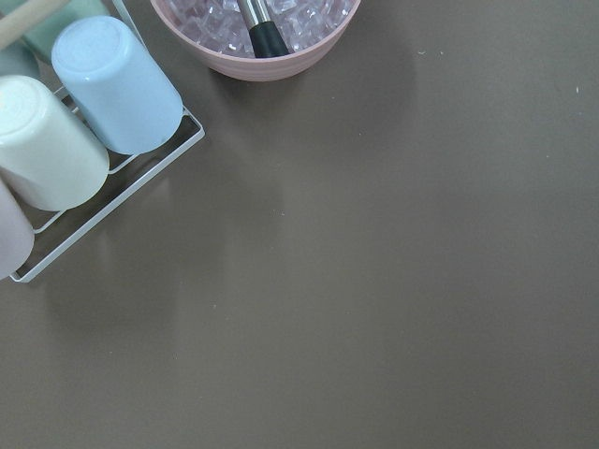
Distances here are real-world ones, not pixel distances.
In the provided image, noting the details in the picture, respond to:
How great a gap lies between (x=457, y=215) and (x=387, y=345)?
0.489 feet

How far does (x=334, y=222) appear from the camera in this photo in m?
0.434

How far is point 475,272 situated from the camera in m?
0.431

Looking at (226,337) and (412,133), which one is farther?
(412,133)

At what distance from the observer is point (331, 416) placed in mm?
398

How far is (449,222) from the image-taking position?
440mm

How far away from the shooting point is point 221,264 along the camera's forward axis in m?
0.421

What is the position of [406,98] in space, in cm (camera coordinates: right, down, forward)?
(11.4, -13.7, 46.5)

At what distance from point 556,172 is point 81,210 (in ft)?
1.589

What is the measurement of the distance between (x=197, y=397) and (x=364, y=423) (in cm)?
15.4

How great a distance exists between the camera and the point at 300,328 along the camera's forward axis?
1.353ft

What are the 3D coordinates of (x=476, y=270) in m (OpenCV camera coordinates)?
(0.175, 0.043, 0.432)

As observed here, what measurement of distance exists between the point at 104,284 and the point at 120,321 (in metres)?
0.038

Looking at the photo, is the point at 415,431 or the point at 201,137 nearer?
the point at 415,431

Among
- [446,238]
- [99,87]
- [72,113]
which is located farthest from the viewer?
[446,238]

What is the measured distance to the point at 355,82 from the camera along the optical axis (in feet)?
1.529

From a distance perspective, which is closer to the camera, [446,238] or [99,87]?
[99,87]

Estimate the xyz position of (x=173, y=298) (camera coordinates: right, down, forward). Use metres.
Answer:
(-0.120, 0.068, 0.412)

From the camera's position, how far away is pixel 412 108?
0.463m

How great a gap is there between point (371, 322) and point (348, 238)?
0.273 ft

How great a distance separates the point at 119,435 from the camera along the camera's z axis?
0.386m

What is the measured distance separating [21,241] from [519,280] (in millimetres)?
443

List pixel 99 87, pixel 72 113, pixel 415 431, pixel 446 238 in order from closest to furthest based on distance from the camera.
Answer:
pixel 99 87 → pixel 72 113 → pixel 415 431 → pixel 446 238
